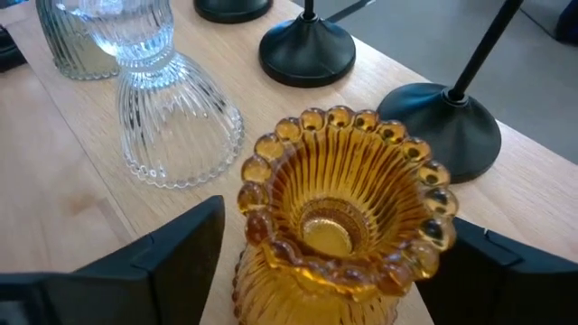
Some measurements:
(1) how far is the amber vase away from the gripper tips
Report lengths in centimeters.
Solution: 2.1
